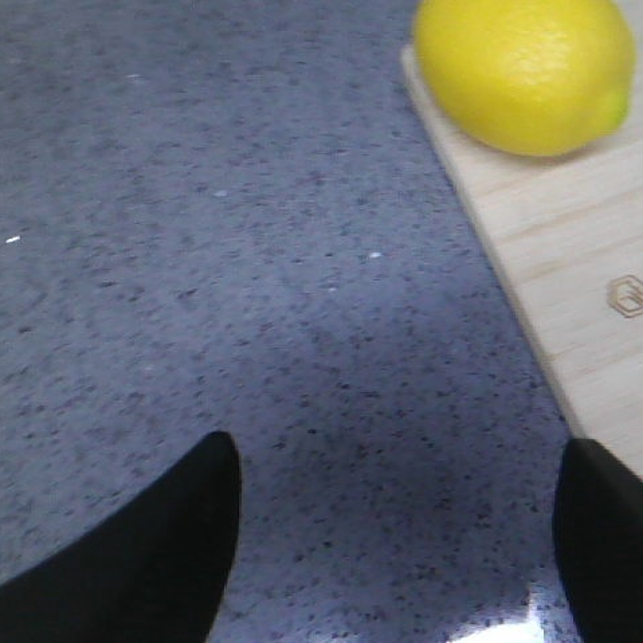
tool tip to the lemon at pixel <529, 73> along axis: 5.4 in
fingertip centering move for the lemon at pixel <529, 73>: right: 1.8 in, then up: 2.5 in
